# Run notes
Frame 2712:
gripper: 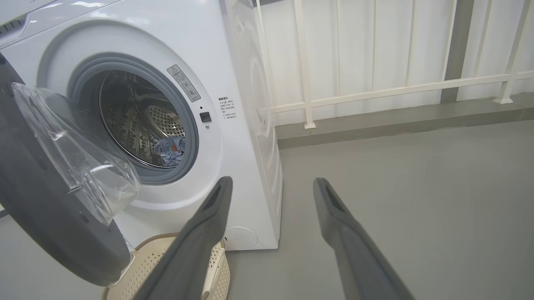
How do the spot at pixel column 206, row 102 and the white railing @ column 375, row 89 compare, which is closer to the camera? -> the spot at pixel column 206, row 102
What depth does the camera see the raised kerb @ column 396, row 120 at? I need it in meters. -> 1.196 meters
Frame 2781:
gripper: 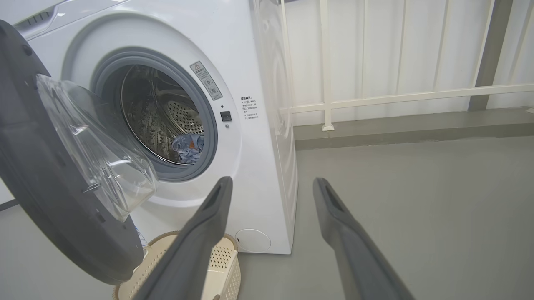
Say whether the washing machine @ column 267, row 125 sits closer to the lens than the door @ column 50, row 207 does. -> no
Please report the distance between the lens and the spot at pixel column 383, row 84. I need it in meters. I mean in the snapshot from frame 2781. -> 1.186 meters
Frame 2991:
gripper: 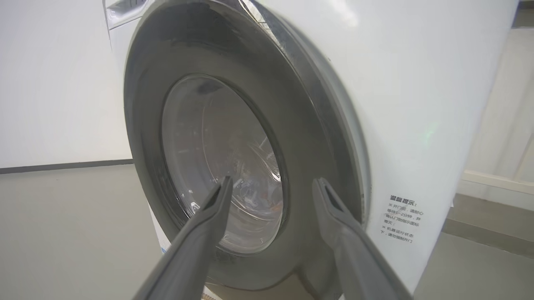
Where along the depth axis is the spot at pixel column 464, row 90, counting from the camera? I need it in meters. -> 0.142 meters
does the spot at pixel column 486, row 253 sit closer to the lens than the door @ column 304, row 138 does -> no
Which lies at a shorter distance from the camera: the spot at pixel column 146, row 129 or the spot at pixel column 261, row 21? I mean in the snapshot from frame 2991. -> the spot at pixel column 261, row 21
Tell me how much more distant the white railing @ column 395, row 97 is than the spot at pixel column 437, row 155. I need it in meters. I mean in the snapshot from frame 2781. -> 0.192 meters
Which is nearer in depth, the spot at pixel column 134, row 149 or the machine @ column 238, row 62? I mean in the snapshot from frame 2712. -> the machine @ column 238, row 62
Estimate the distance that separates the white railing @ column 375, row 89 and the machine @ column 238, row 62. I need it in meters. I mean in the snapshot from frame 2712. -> 1.140 meters
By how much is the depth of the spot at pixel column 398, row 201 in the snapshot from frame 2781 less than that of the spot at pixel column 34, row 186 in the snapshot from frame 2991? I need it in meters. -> 0.479 meters
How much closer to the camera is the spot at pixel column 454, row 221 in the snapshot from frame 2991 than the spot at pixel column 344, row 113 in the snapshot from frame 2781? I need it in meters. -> 0.543 meters
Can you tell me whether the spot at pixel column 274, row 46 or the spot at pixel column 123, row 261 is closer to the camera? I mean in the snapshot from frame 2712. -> the spot at pixel column 123, row 261
